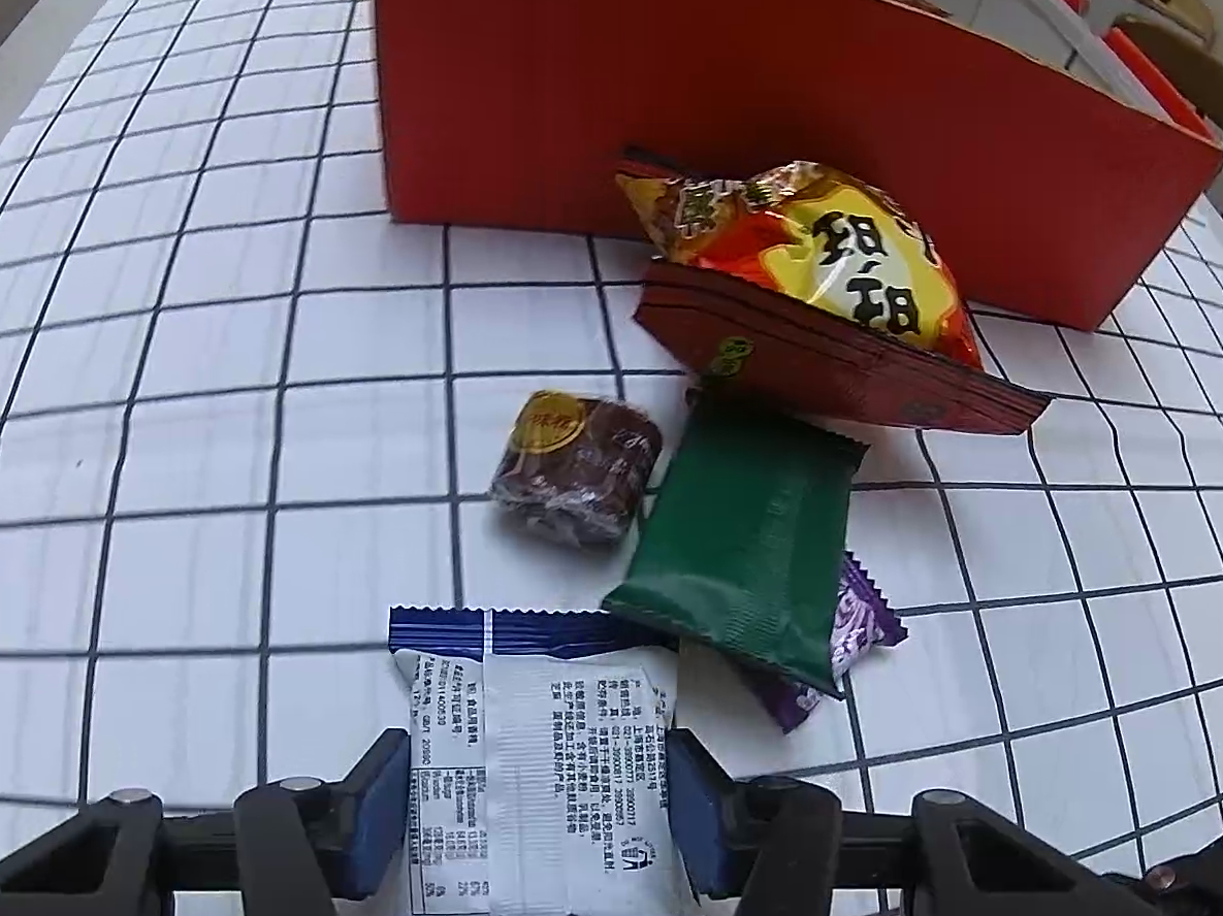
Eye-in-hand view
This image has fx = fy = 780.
Input: If this photo were rotated 90 degrees counterclockwise, would the dark round cake be below or above the dark red flat pouch?
Output: below
Input: Which way in the image would the purple candy at x=850, y=633 need to slide to cover the dark round cake, right or left?
Output: left
Input: If y increases upward from the bottom of the image, is the y of the green packet at x=741, y=534 minus the y of the dark red flat pouch positive or negative?
Output: negative
Input: Would nudging the camera rightward bring the yellow-orange chip bag at x=813, y=257 closer to the middle of the view?
Output: yes
Input: Which side of centre would the purple candy at x=850, y=633 appear on in a copy of this photo wrongly mirrored left-to-right once, right or left?
Output: left
